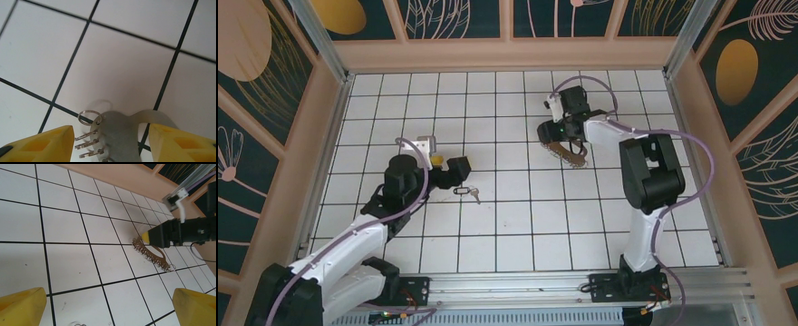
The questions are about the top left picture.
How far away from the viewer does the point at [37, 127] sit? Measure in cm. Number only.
14.1
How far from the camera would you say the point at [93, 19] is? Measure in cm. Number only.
14.9
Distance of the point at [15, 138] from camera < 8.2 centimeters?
no
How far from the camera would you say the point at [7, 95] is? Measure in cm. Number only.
15.0
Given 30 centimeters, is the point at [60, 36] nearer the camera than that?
yes
